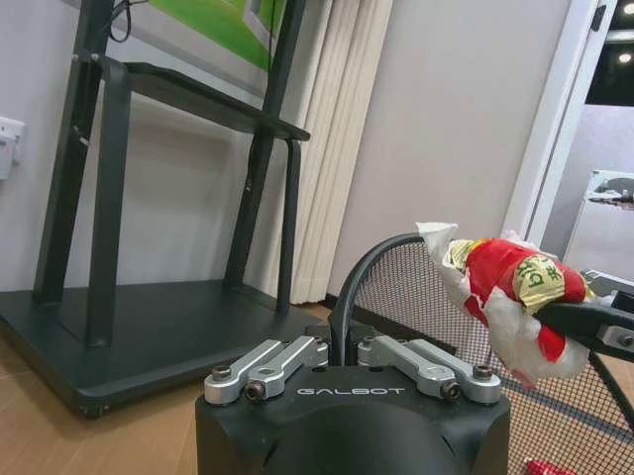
Compute the depth of the surface at x=498, y=175 in camera coordinates. Answer in m. 1.25 meters
Which of the surface at x=115, y=251 and the surface at x=489, y=97 is at the front, depth-wise? the surface at x=115, y=251
how far away is the surface at x=324, y=199 from the camera in this shot
Answer in m. 1.40 meters
